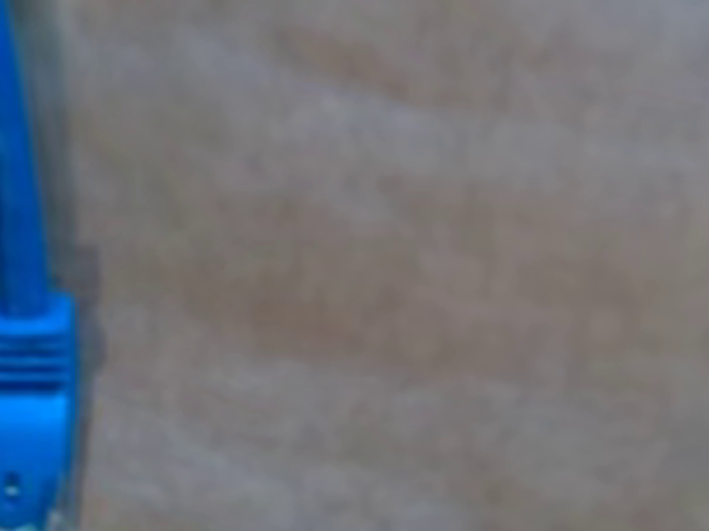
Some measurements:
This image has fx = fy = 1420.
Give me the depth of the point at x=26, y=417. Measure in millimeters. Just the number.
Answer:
212
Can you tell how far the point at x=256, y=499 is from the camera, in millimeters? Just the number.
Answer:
227
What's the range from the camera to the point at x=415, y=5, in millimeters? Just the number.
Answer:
193
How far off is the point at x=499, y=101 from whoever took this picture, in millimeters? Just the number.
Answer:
197
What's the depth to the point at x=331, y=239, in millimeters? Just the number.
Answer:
208
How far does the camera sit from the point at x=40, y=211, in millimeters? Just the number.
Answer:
205
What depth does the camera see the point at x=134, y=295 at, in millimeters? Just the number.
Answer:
215
